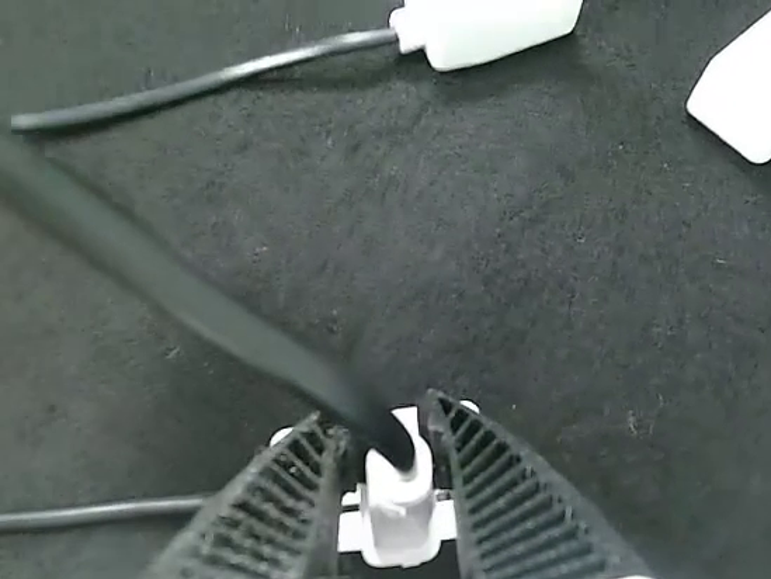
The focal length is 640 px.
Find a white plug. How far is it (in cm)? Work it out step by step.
Location: (459, 34)
Edge pixels: (398, 35), (562, 35)
Size in pixels = 562 - 398 = 164 px
Actual size ≈ 5.0 cm
Distance from the camera = focal length · actual size / size in pixels = 640 · 5.0 / 164 = 19.5 cm
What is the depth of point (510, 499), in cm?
9.6
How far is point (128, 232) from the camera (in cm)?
6.3
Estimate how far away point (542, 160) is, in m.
0.18
